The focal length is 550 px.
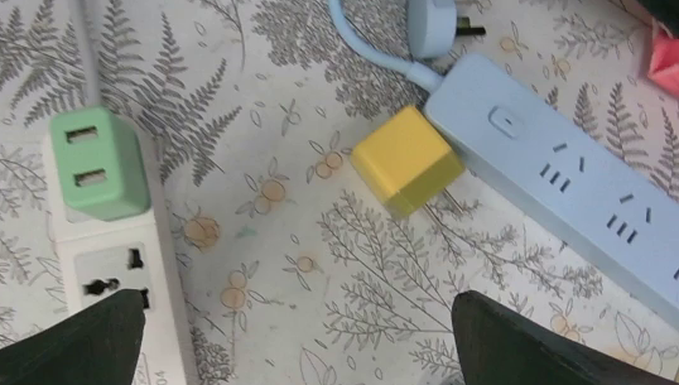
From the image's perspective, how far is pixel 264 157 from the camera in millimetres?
297

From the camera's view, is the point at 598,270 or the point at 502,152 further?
the point at 598,270

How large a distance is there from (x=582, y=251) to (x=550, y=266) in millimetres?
18

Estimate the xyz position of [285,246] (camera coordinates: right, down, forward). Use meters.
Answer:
(-0.029, 0.029, 0.290)

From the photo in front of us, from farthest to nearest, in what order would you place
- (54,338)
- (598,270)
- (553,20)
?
(553,20) → (598,270) → (54,338)

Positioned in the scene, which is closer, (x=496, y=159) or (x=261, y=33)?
(x=496, y=159)

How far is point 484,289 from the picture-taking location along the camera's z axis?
29.7 cm

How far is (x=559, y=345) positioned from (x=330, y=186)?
0.661ft

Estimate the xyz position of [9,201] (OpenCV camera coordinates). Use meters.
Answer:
(-0.176, 0.004, 0.278)

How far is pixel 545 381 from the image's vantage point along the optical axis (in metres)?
0.10

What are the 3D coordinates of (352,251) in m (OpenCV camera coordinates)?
(0.007, 0.032, 0.293)

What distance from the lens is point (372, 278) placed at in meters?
0.29

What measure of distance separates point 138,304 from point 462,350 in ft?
0.29

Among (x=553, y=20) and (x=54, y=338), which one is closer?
(x=54, y=338)

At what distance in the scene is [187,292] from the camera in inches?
11.03

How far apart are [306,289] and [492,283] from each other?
101mm

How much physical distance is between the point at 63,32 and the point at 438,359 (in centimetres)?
27.1

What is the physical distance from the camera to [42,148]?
284 millimetres

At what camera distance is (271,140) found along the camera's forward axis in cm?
29.9

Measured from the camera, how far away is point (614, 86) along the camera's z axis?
32.5 centimetres

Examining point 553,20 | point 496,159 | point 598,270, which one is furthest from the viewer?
point 553,20

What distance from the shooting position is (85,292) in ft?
0.81

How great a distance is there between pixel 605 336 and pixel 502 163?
0.371ft
